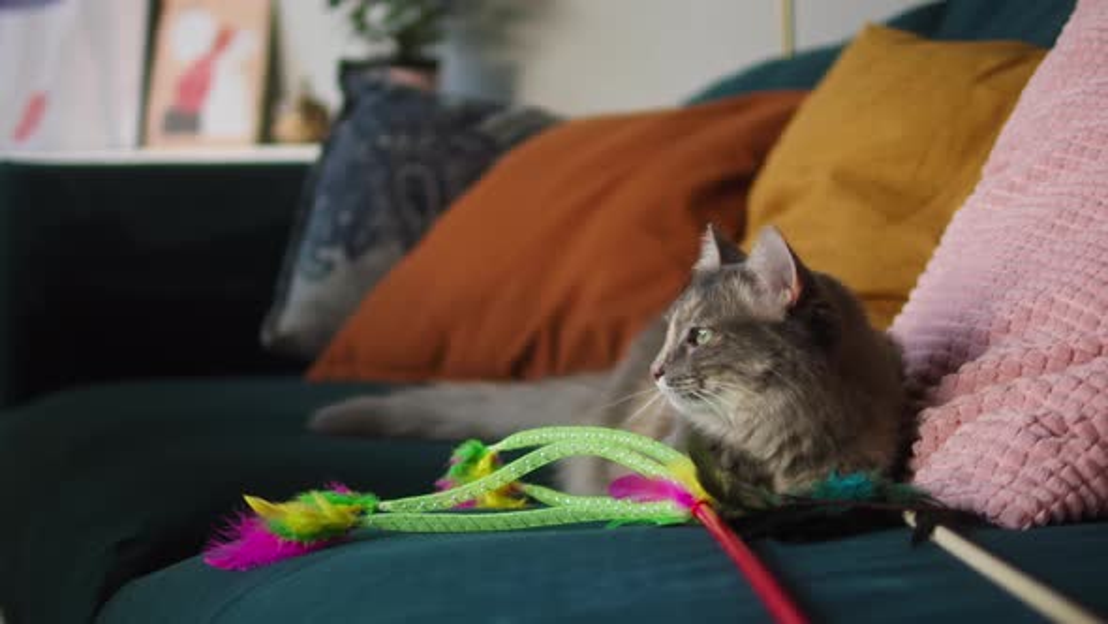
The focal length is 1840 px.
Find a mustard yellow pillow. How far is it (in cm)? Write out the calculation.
Location: (889, 155)
Opposite edges: (806, 260), (979, 42)
Size in pixels = √((979 − 806)² + (260 − 42)²) = 278 px
Actual size ≈ 23.2 cm
Depth = focal length × actual size ÷ size in pixels = 1840 × 23.2 ÷ 278 = 153.6 cm
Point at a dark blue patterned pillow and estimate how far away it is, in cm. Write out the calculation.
Location: (382, 196)
Opposite edges: (265, 343), (461, 102)
Size in pixels = √((461 − 265)² + (343 − 102)²) = 311 px
Actual size ≈ 36.5 cm
Depth = focal length × actual size ÷ size in pixels = 1840 × 36.5 ÷ 311 = 215.9 cm
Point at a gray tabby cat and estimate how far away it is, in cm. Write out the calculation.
Location: (701, 386)
Opposite edges: (312, 425), (898, 363)
Size in pixels = √((898 − 312)² + (425 − 363)²) = 589 px
Actual size ≈ 40.1 cm
Depth = focal length × actual size ÷ size in pixels = 1840 × 40.1 ÷ 589 = 125.3 cm
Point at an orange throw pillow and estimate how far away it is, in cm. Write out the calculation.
Location: (560, 247)
Opposite edges: (312, 378), (800, 100)
Size in pixels = √((800 − 312)² + (378 − 100)²) = 562 px
Actual size ≈ 57.9 cm
Depth = focal length × actual size ÷ size in pixels = 1840 × 57.9 ÷ 562 = 189.6 cm
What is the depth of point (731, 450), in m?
1.252
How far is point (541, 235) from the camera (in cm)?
191.1
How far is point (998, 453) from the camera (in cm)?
113.2
